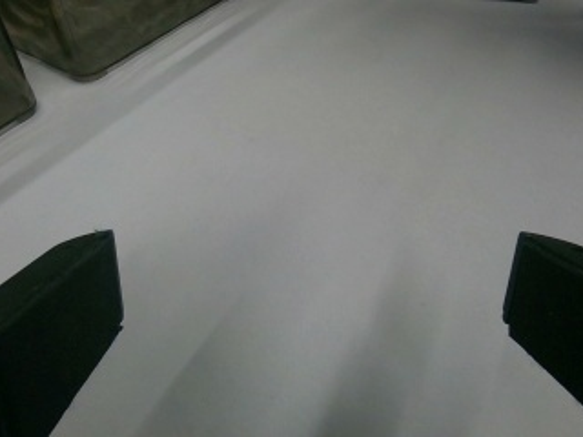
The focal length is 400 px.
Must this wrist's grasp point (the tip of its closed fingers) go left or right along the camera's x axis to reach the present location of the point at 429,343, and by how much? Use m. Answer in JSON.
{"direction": "right", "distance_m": 0.040}

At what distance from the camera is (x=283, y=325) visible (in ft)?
0.433

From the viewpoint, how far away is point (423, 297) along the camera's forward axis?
14.5cm

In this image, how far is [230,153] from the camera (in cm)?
17.7

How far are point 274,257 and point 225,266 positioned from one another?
1.8 cm

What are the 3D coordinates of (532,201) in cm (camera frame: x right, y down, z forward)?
(11.0, -0.8, 18.3)

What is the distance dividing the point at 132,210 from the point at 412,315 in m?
0.112

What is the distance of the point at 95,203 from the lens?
0.498ft

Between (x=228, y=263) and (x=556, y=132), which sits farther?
(x=556, y=132)

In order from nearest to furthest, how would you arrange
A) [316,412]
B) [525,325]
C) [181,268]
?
[525,325] → [316,412] → [181,268]

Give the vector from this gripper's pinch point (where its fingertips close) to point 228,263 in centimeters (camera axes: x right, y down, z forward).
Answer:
(-2.9, 1.0, 3.0)

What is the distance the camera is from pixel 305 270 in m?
0.146

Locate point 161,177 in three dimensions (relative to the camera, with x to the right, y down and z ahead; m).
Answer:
(-0.055, -0.017, 0.164)

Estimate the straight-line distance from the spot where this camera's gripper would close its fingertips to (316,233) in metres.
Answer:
0.043

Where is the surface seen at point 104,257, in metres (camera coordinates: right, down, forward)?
(-0.036, 0.008, 0.075)

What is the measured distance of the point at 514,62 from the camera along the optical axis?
0.260 m

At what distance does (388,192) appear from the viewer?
175 millimetres

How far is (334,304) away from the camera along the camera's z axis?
139 mm

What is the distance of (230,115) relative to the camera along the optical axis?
0.193 m

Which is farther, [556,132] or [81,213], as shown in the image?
[556,132]

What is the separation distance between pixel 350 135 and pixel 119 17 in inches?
5.08

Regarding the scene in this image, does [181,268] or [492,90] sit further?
[492,90]

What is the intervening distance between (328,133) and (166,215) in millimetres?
88

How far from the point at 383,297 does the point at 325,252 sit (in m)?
0.027

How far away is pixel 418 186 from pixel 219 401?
0.400 feet

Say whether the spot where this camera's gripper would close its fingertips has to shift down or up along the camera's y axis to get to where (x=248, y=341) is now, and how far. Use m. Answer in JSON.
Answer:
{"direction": "down", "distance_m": 0.033}

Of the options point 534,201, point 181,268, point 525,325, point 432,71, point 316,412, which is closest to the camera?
point 525,325
